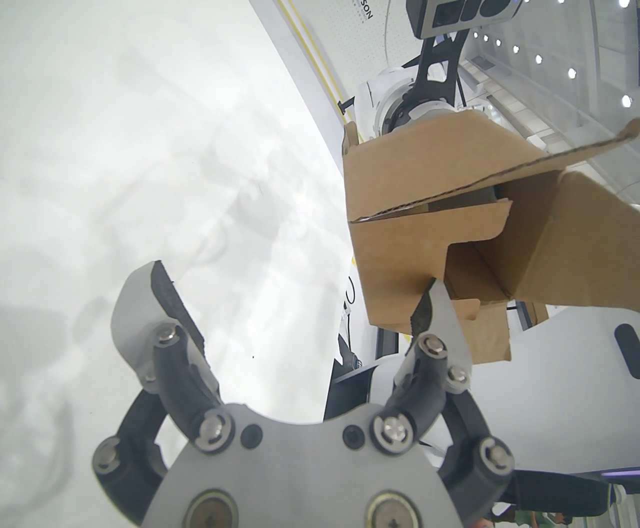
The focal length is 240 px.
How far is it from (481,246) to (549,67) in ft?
21.296

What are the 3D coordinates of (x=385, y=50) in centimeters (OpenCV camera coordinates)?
(76.9, -209.8, 218.1)

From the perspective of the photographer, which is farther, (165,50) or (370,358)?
(370,358)

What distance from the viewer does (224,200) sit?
1.002 ft

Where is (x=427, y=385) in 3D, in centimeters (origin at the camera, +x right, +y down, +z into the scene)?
(3.6, 3.5, 6.9)

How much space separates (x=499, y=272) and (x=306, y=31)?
3.172 metres

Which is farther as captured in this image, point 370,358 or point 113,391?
point 370,358

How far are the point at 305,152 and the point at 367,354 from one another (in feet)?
5.750

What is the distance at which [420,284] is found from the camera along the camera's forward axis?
0.409ft

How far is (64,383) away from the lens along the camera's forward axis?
0.487 ft

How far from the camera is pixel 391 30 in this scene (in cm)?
205.5

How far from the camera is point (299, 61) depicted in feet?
6.963

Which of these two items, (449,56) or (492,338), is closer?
(492,338)

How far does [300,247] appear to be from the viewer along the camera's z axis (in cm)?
43.2

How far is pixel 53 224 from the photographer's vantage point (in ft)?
0.532

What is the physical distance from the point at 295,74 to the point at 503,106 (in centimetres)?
507.4

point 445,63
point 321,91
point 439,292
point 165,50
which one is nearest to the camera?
point 439,292

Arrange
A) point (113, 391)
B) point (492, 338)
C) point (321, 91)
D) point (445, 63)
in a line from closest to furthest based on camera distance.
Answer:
point (492, 338) → point (113, 391) → point (445, 63) → point (321, 91)

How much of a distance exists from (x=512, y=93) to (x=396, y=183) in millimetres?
6976

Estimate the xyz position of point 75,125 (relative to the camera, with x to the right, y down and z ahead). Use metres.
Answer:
(-0.193, -0.120, 0.183)

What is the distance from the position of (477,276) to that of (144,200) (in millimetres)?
279

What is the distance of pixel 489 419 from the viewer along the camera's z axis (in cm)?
36.4

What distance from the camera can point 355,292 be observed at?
1.984 meters
